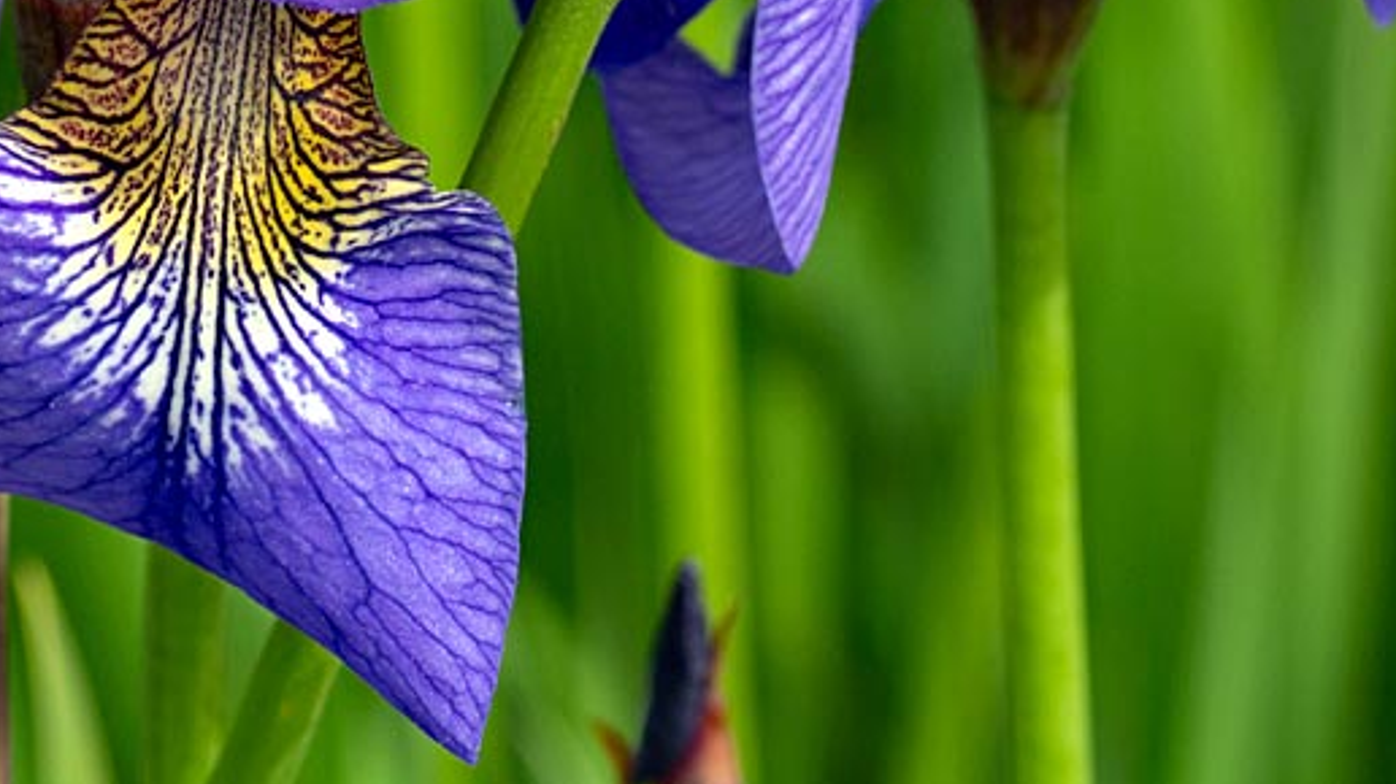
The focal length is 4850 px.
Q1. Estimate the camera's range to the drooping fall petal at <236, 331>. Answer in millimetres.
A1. Approximately 203 mm

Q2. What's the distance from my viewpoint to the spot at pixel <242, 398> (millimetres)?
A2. Approximately 200 mm

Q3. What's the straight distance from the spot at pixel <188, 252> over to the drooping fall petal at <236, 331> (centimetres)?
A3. Approximately 0.5 cm

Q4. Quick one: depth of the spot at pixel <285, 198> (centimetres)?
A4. Approximately 20.9 cm

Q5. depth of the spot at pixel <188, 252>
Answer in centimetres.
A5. Approximately 20.6 cm

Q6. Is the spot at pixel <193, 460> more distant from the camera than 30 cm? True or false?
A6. False

